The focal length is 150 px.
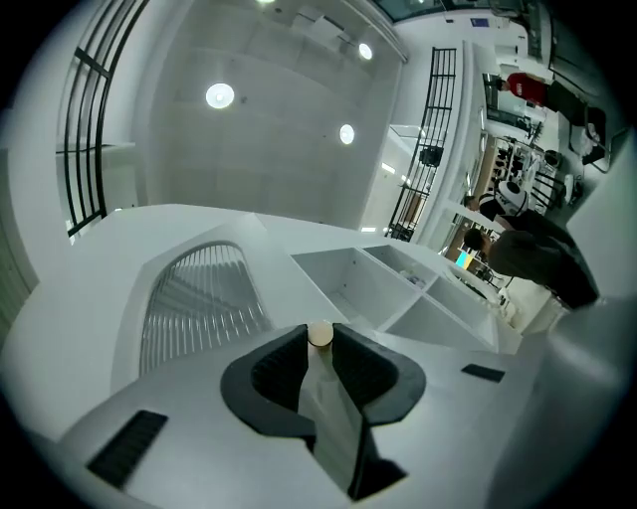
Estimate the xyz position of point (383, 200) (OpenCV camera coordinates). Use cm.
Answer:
(270.1, -217.6, 579.4)

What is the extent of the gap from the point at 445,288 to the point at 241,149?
4.713m

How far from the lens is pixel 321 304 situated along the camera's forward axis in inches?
5.56

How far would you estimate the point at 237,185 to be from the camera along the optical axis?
143.57 inches

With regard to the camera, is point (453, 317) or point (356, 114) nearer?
point (453, 317)

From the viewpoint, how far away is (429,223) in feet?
11.349

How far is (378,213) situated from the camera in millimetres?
6009

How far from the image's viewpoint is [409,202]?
4233 millimetres

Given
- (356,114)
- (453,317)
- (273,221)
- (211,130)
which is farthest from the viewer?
(356,114)

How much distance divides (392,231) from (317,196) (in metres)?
2.803

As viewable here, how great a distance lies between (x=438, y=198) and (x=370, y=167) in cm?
283.4

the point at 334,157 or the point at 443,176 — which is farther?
the point at 334,157

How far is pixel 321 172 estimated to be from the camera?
15.148 feet

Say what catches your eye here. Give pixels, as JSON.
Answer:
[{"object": "small round knob", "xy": [318, 335]}, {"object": "arched ribbed-glass panel", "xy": [200, 299]}]

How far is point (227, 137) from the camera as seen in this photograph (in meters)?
2.898

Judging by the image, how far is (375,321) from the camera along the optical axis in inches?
23.19

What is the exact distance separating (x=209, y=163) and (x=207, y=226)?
11.021ft

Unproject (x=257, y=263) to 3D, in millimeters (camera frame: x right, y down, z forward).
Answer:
(-78, 15, 182)
